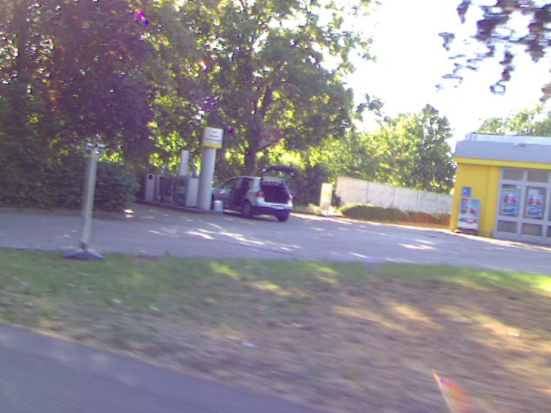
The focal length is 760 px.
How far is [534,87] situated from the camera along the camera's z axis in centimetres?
1089

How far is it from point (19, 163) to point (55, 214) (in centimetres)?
152

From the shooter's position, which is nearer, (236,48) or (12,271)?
(12,271)

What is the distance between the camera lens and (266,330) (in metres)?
7.34

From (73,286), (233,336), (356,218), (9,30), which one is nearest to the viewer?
(233,336)

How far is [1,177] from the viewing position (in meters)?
19.0

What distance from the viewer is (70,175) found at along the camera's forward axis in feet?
65.0

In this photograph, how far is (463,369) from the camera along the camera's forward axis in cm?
658

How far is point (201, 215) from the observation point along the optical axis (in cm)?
2593

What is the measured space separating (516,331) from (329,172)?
134 feet

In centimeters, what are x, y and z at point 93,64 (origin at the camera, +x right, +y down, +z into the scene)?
(-476, -357, 1996)

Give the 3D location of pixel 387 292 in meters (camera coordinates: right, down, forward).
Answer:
(1.54, 1.14, 10.35)

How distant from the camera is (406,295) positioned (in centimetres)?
1020

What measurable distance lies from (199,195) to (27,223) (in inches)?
355

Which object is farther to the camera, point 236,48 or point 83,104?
point 236,48

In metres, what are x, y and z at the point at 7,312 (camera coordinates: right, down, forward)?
(-2.49, 0.95, 7.07)

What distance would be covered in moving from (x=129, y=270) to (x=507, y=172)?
24.3 m

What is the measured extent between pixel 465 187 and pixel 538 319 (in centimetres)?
2418

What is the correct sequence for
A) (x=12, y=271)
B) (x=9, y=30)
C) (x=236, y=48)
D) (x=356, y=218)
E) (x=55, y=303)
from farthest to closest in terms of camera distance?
(x=356, y=218)
(x=236, y=48)
(x=9, y=30)
(x=12, y=271)
(x=55, y=303)

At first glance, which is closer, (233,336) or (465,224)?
(233,336)

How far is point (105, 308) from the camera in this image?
7.57m

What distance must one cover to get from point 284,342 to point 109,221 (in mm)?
14120

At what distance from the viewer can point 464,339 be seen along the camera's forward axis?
801 cm
